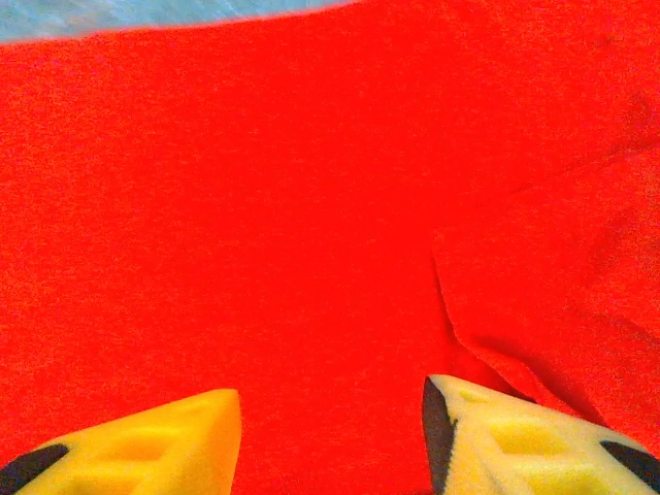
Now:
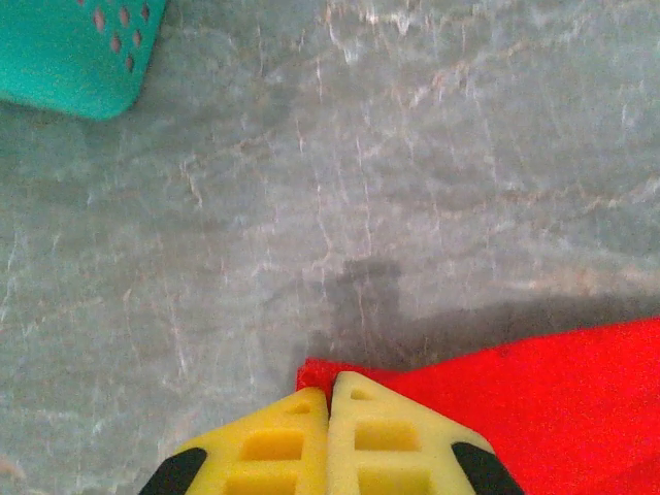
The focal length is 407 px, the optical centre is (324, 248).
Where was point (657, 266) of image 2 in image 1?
out of view
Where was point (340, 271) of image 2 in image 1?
out of view
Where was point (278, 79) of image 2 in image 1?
out of view
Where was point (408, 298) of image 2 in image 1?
out of view
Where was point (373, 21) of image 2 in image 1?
out of view
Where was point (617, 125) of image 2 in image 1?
out of view
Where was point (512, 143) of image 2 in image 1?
out of view
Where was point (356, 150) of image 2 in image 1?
out of view
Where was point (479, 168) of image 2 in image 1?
out of view
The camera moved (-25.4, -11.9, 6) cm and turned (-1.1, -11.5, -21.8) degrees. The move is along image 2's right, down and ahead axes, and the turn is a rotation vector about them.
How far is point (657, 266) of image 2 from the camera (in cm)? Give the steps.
In image 1: out of view, so can't triangulate
Depth ≈ 14.9 cm
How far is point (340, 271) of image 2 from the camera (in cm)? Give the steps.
In image 1: out of view, so can't triangulate
Depth ≈ 15.9 cm
